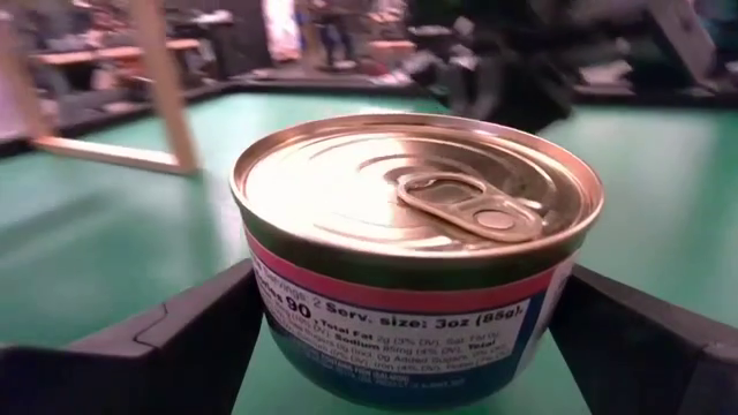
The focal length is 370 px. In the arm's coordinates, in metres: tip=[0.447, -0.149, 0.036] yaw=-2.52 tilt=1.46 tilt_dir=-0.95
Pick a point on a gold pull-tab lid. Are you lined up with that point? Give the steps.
Gold pull-tab lid: at (490, 214)
Where the gripper would land if lowered straight down: (406, 275)
Offset right in the picture ~ 0.016 m
Offset up in the picture ~ -0.019 m (measured in the arm's xy plane; from this camera angle, the point appears above the landing spot)
Picture right, in the arm's axes = (cos(yaw), sin(yaw)) = (cos(-2.52), sin(-2.52)) = (-0.813, -0.582)
Picture up, in the arm's axes = (-sin(yaw), cos(yaw)) = (0.582, -0.813)
Move = offset right * picture right + offset up * picture up = 0.016 * (-0.813, -0.582) + (-0.019) * (0.582, -0.813) = (-0.024, 0.006) m
Target = tip + move = (0.447, -0.149) + (-0.024, 0.006) = (0.423, -0.143) m
Distance to move = sqrt((-0.024)**2 + 0.006**2) = 0.025 m
Lined up (within 0.02 m)? 0.025 >= 0.02, so no
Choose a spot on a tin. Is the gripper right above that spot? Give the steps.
Tin: at (419, 213)
Where the gripper would land if lowered straight down: (406, 275)
Offset right in the picture ~ 0.001 m
Offset up in the picture ~ -0.017 m (measured in the arm's xy plane; from this camera angle, the point appears above the landing spot)
Picture right, in the arm's axes = (cos(yaw), sin(yaw)) = (cos(-2.52), sin(-2.52)) = (-0.813, -0.582)
Picture up, in the arm's axes = (-sin(yaw), cos(yaw)) = (0.582, -0.813)
Move = offset right * picture right + offset up * picture up = 0.001 * (-0.813, -0.582) + (-0.017) * (0.582, -0.813) = (-0.011, 0.013) m
Target = tip + move = (0.447, -0.149) + (-0.011, 0.013) = (0.436, -0.136) m
Distance to move = sqrt((-0.011)**2 + 0.013**2) = 0.017 m
Lined up (within 0.02 m)? 0.017 < 0.02, so yes
